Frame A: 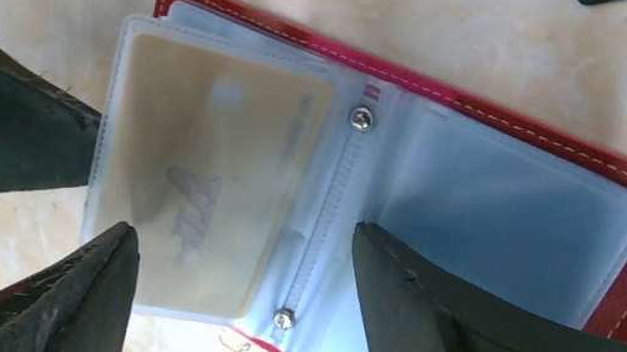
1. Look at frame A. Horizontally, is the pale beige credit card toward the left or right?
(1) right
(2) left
2
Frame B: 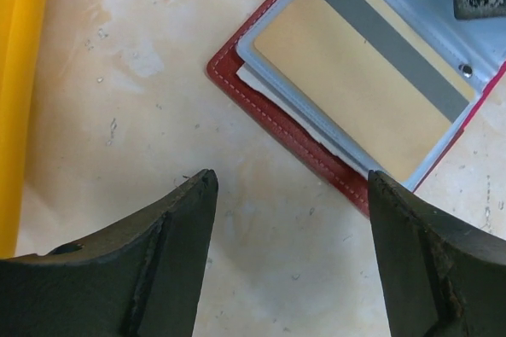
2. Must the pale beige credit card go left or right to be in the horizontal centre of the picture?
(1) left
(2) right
1
